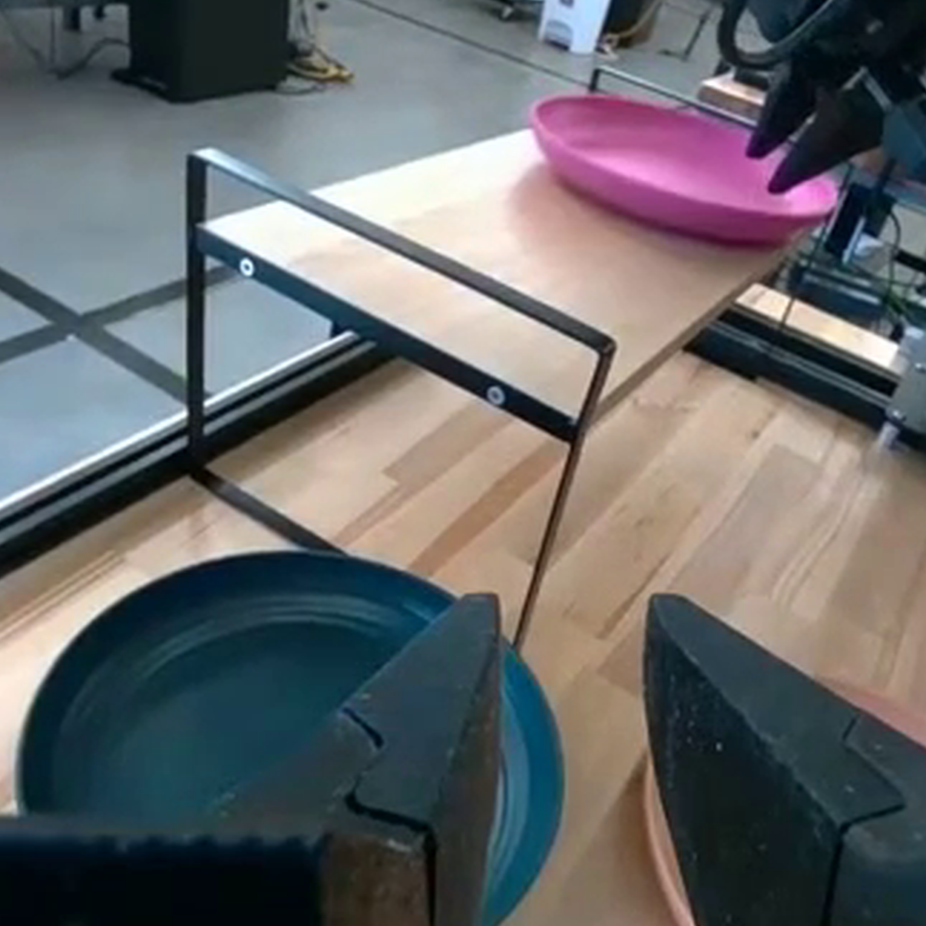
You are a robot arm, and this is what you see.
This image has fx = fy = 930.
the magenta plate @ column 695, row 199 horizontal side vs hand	right
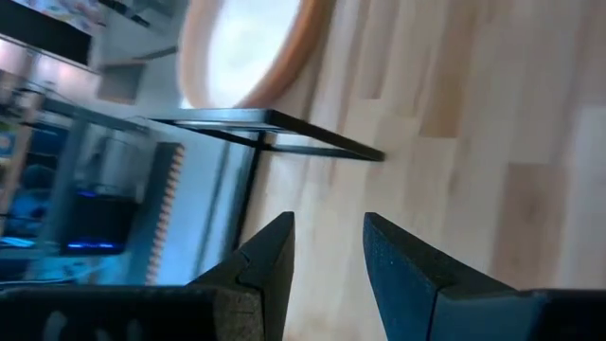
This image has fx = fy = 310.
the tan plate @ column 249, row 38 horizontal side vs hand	left
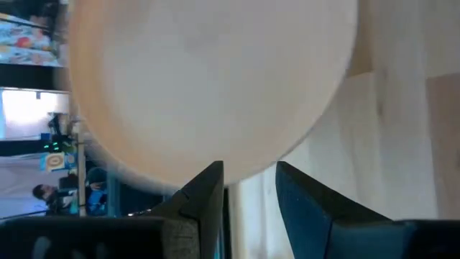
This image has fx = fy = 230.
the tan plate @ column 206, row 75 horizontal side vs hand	left
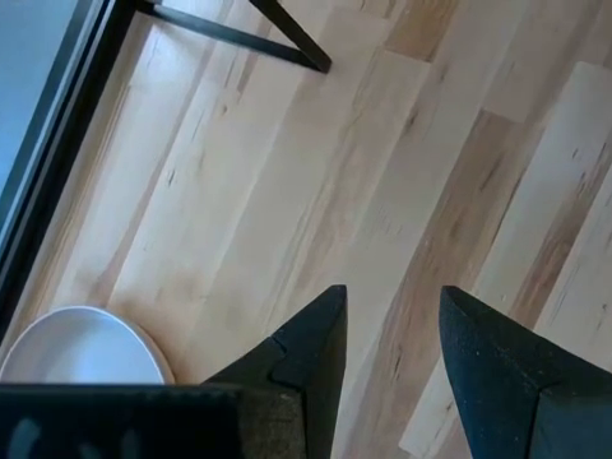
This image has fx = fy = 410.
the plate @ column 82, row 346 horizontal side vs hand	left
